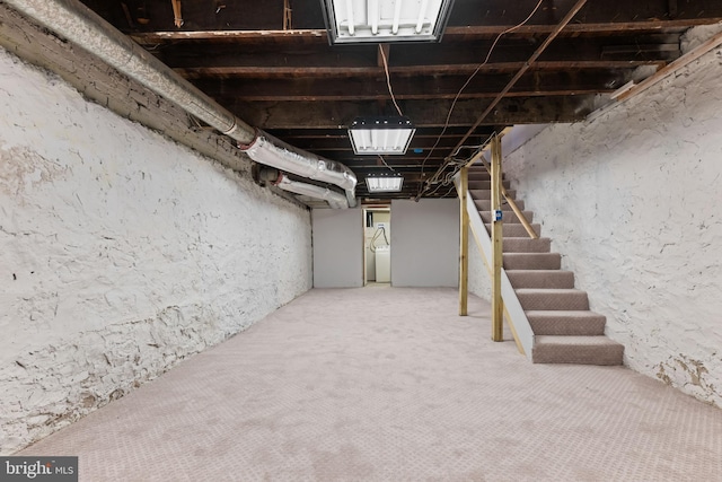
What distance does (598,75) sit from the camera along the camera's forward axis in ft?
7.32

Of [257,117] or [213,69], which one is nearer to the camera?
[213,69]

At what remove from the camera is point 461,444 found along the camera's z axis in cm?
142

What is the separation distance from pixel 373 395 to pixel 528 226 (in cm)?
281

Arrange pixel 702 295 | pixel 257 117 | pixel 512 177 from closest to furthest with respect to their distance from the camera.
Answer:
pixel 702 295 < pixel 257 117 < pixel 512 177

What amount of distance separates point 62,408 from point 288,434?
111 cm

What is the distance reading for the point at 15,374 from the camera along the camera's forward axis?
1.33 metres

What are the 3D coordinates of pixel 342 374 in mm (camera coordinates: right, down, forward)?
(-133, 950, 2225)

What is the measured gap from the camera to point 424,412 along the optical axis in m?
1.70

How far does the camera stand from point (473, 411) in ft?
5.60

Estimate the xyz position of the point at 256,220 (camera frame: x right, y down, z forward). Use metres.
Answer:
(-1.31, -0.25, 3.90)

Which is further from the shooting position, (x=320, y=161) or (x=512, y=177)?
(x=512, y=177)

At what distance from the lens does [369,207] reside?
28.5 feet

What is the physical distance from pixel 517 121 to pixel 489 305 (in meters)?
3.10

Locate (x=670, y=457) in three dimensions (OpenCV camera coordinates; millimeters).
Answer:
(1307, 914, 1316)

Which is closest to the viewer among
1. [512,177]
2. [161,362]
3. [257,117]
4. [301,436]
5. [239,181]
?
[301,436]

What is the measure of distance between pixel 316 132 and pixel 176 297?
2021 mm

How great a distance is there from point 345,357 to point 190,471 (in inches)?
56.6

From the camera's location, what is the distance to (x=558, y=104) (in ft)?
8.70

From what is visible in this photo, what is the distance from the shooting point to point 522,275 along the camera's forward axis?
3088 mm

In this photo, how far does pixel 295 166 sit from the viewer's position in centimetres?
321

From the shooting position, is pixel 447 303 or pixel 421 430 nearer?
pixel 421 430

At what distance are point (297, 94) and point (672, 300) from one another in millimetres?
2850
